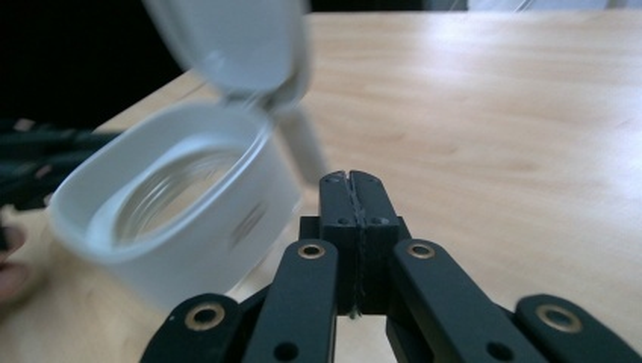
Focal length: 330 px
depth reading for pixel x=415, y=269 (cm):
6.6
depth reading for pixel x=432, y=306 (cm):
5.6
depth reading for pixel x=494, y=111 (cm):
25.4
